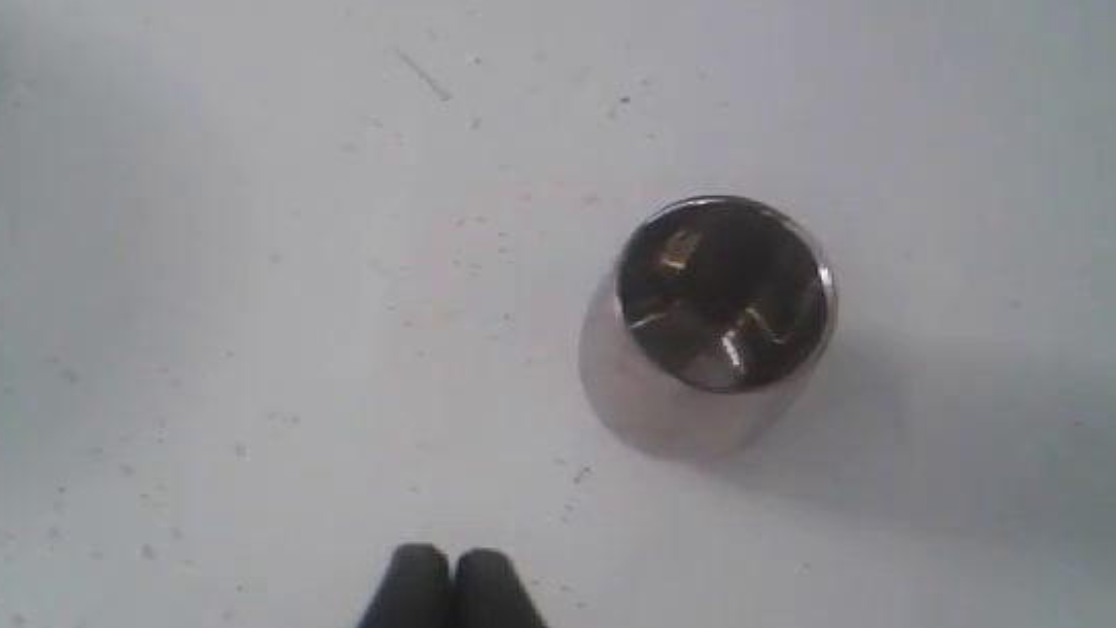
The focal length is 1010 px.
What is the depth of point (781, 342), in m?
0.336
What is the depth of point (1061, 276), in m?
0.404
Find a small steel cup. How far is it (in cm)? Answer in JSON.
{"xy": [709, 324], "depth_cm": 36.0}
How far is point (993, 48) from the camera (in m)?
0.450
